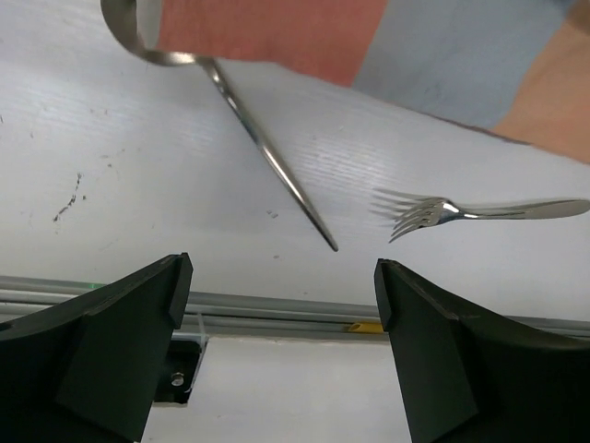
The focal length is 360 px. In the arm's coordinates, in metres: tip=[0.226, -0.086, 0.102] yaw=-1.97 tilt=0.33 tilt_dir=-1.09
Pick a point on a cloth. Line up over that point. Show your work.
Cloth: at (501, 66)
Going straight down, the gripper lands at: (253, 165)
Gap right in the picture ~ 0.142 m
Gap up in the picture ~ 0.054 m
Picture right, in the arm's axes = (cos(yaw), sin(yaw)) = (cos(-1.97), sin(-1.97)) = (-0.389, -0.921)
Picture up, in the arm's axes = (-sin(yaw), cos(yaw)) = (0.921, -0.389)
Move = gap right * picture right + gap up * picture up = 0.142 * (-0.389, -0.921) + 0.054 * (0.921, -0.389) = (-0.006, -0.152) m
Goal = tip + move = (0.226, -0.086) + (-0.006, -0.152) = (0.220, -0.238) m
Distance to move = sqrt((-0.006)**2 + (-0.152)**2) = 0.152 m
Lined up before moving (within 0.02 m)? 0.152 >= 0.02, so no
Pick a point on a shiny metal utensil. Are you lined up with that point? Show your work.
Shiny metal utensil: at (120, 13)
Going straight down, the gripper lands at: (253, 165)
Gap right in the picture ~ -0.053 m
Gap up in the picture ~ 0.084 m
Picture right, in the arm's axes = (cos(yaw), sin(yaw)) = (cos(-1.97), sin(-1.97)) = (-0.389, -0.921)
Picture up, in the arm's axes = (-sin(yaw), cos(yaw)) = (0.921, -0.389)
Move = gap right * picture right + gap up * picture up = -0.053 * (-0.389, -0.921) + 0.084 * (0.921, -0.389) = (0.098, 0.016) m
Goal = tip + move = (0.226, -0.086) + (0.098, 0.016) = (0.324, -0.070) m
Distance to move = sqrt(0.098**2 + 0.016**2) = 0.099 m
Lined up (within 0.02 m)? 0.099 >= 0.02, so no
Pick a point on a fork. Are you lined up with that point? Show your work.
Fork: at (412, 212)
Going straight down, the gripper lands at: (253, 165)
Gap right in the picture ~ 0.116 m
Gap up in the picture ~ -0.051 m
Picture right, in the arm's axes = (cos(yaw), sin(yaw)) = (cos(-1.97), sin(-1.97)) = (-0.389, -0.921)
Picture up, in the arm's axes = (-sin(yaw), cos(yaw)) = (0.921, -0.389)
Move = gap right * picture right + gap up * picture up = 0.116 * (-0.389, -0.921) + (-0.051) * (0.921, -0.389) = (-0.092, -0.087) m
Goal = tip + move = (0.226, -0.086) + (-0.092, -0.087) = (0.134, -0.173) m
Distance to move = sqrt((-0.092)**2 + (-0.087)**2) = 0.127 m
Lined up (within 0.02 m)? 0.127 >= 0.02, so no
